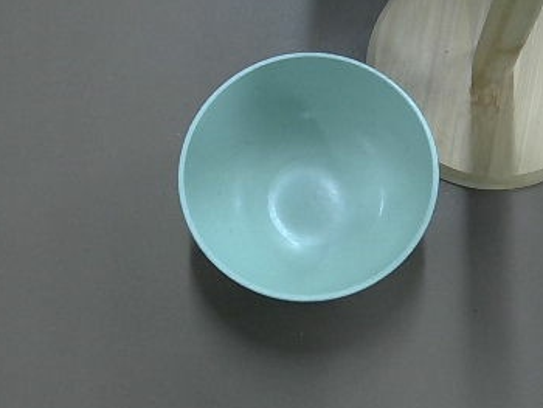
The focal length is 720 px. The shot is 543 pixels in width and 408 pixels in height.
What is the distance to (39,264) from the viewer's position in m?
0.435

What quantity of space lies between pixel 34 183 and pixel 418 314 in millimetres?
242

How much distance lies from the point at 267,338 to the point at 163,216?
0.317 feet

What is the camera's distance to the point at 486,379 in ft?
1.268

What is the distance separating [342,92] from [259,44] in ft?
0.272

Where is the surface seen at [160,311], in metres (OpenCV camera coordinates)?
(-0.064, 0.062, 0.419)

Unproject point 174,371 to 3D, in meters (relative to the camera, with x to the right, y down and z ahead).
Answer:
(-0.055, 0.095, 0.409)

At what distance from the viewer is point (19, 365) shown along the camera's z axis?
420mm

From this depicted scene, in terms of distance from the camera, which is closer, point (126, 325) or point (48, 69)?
point (126, 325)

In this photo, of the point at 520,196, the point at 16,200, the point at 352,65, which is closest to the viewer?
the point at 352,65

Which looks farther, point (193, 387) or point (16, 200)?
point (16, 200)

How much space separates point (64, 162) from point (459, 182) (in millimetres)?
239

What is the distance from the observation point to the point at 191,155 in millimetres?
383

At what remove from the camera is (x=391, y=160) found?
1.298 ft

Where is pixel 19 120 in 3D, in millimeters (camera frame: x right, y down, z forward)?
(-155, -51, 461)

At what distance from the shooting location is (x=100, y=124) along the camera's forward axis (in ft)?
1.490

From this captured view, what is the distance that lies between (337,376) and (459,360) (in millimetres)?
69

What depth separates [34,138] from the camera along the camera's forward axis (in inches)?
17.97

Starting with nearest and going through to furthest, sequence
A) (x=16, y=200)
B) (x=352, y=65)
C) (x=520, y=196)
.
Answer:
(x=352, y=65) → (x=520, y=196) → (x=16, y=200)

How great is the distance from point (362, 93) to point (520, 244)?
0.414ft

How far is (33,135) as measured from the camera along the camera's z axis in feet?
1.500

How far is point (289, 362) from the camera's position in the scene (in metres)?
0.402

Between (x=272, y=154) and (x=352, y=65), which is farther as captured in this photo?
(x=272, y=154)
